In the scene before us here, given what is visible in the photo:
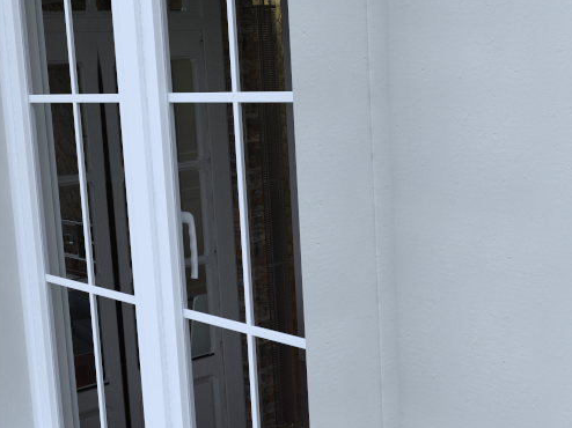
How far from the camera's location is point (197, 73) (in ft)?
14.9

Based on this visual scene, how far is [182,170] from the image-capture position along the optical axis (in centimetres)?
453

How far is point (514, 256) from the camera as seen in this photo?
1921 millimetres

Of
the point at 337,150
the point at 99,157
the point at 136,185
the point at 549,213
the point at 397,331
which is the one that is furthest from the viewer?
the point at 99,157

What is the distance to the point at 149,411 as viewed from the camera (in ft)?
9.14

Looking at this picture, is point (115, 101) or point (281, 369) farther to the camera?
point (281, 369)

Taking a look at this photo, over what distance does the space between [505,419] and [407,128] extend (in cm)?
61

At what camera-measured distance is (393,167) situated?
7.00 ft

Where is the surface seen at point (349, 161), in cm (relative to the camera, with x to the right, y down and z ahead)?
(13, -11, 205)

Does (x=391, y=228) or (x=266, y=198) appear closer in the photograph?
(x=391, y=228)

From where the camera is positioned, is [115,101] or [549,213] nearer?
[549,213]

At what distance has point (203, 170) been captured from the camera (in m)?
4.59

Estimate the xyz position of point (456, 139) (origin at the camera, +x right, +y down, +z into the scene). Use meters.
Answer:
(0.33, -0.15, 1.99)

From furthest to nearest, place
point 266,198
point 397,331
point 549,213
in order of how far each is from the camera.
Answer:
point 266,198
point 397,331
point 549,213

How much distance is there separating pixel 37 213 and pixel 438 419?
5.08 ft

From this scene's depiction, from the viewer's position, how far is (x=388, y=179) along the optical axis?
2.13 metres

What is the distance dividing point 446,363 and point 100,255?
246cm

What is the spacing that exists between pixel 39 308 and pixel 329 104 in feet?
5.07

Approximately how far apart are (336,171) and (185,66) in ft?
8.49

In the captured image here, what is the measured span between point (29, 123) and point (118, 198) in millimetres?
1218

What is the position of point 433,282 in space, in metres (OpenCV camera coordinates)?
(0.30, 0.14, 2.09)

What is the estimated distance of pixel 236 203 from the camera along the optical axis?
4.70 metres

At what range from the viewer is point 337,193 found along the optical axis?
2040 millimetres
